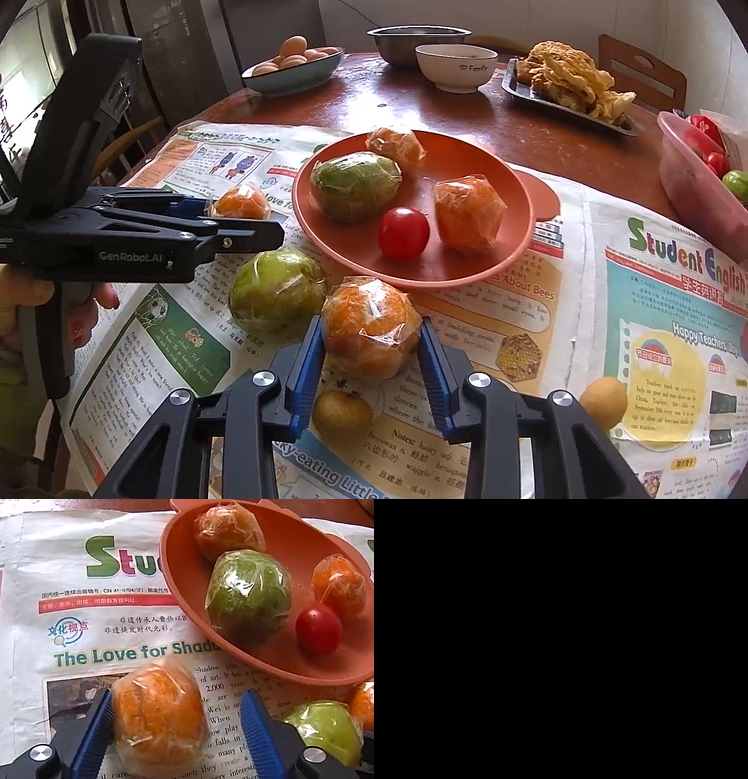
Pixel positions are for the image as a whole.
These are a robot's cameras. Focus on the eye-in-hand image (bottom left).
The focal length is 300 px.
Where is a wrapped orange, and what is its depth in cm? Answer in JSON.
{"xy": [161, 718], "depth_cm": 9.2}
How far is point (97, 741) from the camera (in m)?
0.09
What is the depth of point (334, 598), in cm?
16.3
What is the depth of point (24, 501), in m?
0.19
